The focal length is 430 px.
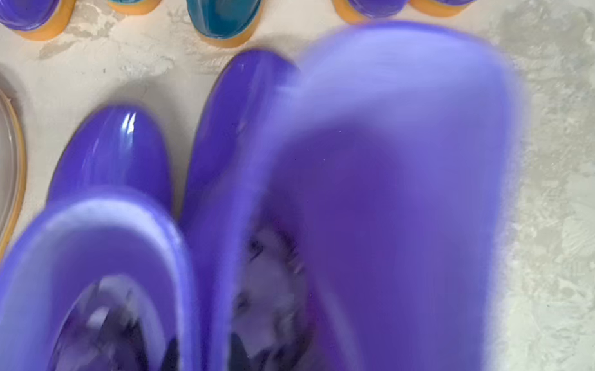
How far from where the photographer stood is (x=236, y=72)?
338mm

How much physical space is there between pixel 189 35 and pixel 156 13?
0.121 feet

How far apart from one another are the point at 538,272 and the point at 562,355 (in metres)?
0.053

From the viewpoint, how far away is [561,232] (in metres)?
0.387

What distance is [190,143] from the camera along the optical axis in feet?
1.144

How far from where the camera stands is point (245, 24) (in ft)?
1.132

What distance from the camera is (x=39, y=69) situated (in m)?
0.336

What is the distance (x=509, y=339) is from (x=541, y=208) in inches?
3.73

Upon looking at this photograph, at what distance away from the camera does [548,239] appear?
1.262ft

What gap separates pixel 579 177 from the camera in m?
0.394

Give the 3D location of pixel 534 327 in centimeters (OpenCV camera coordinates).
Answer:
(16.3, 9.1, 37.5)

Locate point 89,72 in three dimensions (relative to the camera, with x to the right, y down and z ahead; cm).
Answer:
(-18.2, -9.1, 34.3)

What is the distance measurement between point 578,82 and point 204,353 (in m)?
0.423

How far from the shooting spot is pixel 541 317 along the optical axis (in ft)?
1.236

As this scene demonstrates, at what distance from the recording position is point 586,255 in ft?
1.271

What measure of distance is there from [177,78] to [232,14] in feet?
0.239

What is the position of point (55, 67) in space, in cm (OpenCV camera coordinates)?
(-21.2, -9.5, 33.8)
